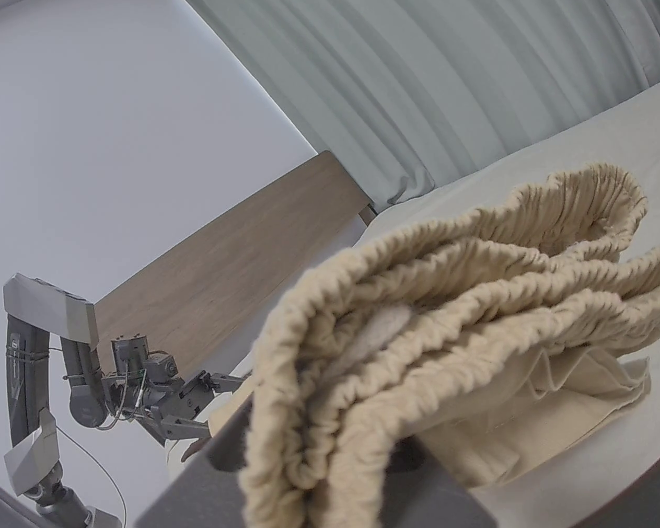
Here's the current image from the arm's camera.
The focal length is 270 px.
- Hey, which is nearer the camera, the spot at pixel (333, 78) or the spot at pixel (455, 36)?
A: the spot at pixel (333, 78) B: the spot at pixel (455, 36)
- B
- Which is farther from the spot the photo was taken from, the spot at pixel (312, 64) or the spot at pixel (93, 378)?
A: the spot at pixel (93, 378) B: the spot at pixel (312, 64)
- B
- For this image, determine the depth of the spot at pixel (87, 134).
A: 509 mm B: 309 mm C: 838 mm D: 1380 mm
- C
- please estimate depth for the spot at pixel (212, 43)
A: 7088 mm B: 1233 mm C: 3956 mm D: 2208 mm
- B
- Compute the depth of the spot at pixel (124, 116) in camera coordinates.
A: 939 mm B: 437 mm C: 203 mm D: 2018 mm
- A
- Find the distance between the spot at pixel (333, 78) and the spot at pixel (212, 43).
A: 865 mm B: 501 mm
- A
